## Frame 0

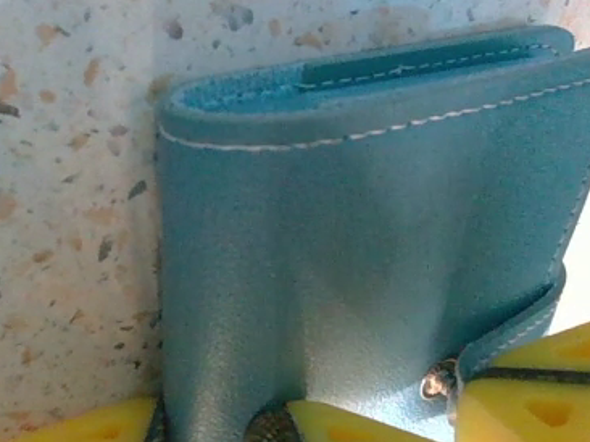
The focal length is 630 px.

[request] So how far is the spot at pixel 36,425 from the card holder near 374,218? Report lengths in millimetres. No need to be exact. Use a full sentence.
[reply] Going straight from the spot at pixel 36,425 to the card holder near 374,218 covers 50 mm.
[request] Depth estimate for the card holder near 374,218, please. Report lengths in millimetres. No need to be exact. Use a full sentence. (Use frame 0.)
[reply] The card holder near 374,218 is at a depth of 79 mm.
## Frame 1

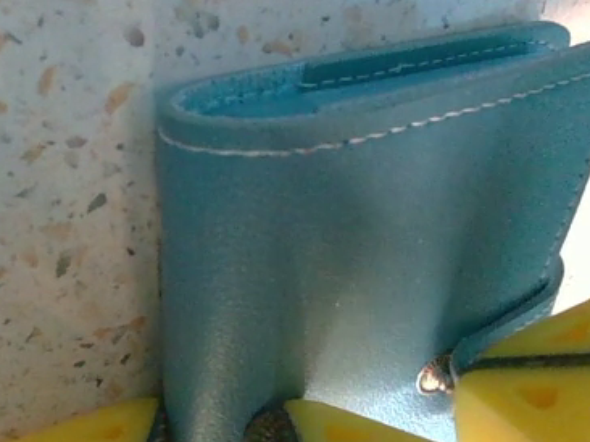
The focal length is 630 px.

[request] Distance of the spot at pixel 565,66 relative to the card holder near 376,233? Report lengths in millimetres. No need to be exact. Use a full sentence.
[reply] As the crow flies, the card holder near 376,233 to the spot at pixel 565,66 is 34 mm.
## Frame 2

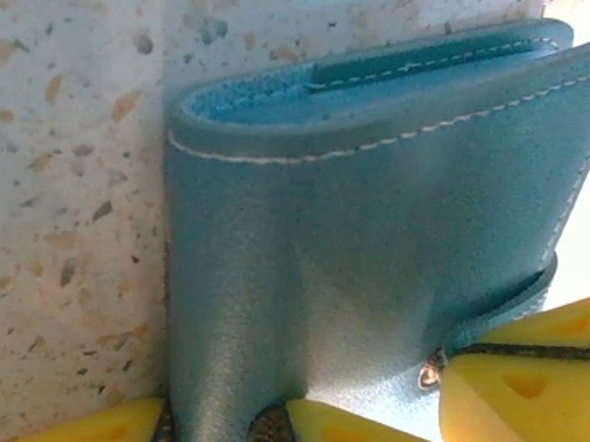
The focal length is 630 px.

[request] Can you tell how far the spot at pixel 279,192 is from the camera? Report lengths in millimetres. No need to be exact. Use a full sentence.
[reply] The distance between the lens and the spot at pixel 279,192 is 65 mm.
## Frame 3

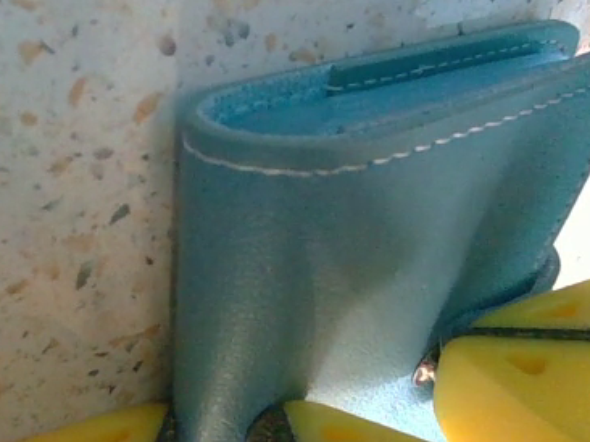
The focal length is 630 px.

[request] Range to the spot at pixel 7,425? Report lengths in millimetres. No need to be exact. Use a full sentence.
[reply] The distance between the lens and the spot at pixel 7,425 is 71 mm.
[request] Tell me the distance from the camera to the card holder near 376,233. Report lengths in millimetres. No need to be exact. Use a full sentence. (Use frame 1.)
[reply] In camera coordinates, the card holder near 376,233 has a depth of 80 mm.
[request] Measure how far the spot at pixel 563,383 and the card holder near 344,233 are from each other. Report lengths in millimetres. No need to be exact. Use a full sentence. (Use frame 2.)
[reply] A straight line from the spot at pixel 563,383 to the card holder near 344,233 would be 34 mm long.
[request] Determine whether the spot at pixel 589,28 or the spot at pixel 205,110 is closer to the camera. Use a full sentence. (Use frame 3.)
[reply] The spot at pixel 589,28 and the spot at pixel 205,110 differ in depth, and the closer of them is the spot at pixel 205,110.
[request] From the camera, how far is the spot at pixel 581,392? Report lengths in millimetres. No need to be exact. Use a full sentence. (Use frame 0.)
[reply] The estimated depth of the spot at pixel 581,392 from the camera is 86 mm.
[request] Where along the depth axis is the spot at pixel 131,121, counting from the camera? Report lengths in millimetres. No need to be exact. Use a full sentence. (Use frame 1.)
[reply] Measured from the camera, the spot at pixel 131,121 is 68 mm away.
